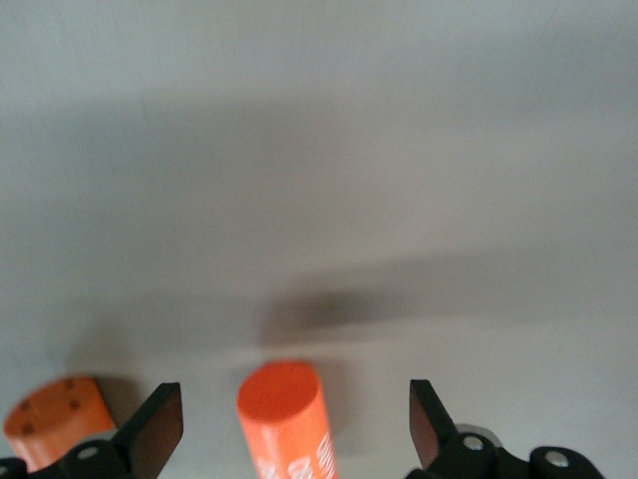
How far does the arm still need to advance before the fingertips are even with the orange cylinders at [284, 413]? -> Still 2.9 centimeters.
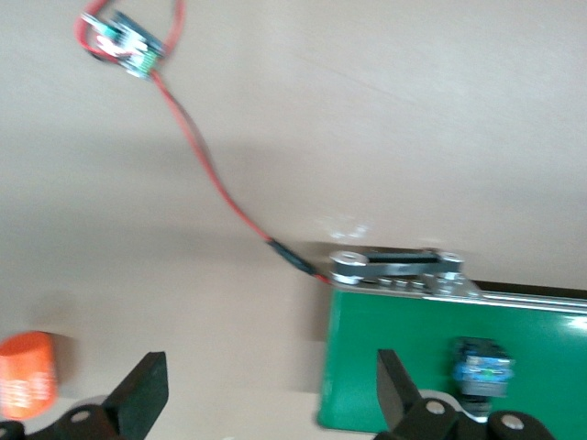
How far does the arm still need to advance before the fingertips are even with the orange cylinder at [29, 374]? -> Still 20.2 centimeters.
